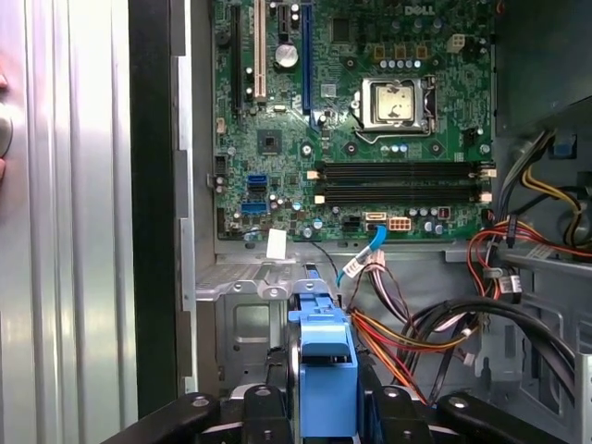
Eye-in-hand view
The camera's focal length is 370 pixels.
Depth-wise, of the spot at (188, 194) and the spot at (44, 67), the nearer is the spot at (188, 194).
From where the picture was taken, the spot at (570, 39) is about 9.5 inches away.
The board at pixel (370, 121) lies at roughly 12.6 inches from the camera.
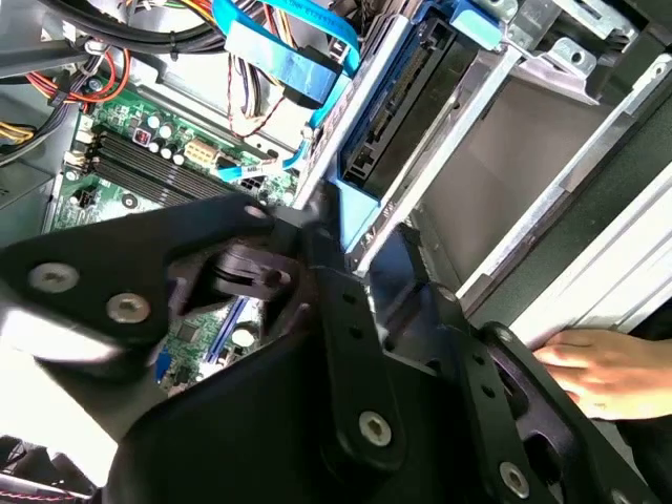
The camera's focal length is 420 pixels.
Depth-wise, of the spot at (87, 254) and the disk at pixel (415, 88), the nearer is the spot at (87, 254).
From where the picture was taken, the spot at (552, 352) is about 15.7 inches away.
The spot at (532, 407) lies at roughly 3.9 inches from the camera.
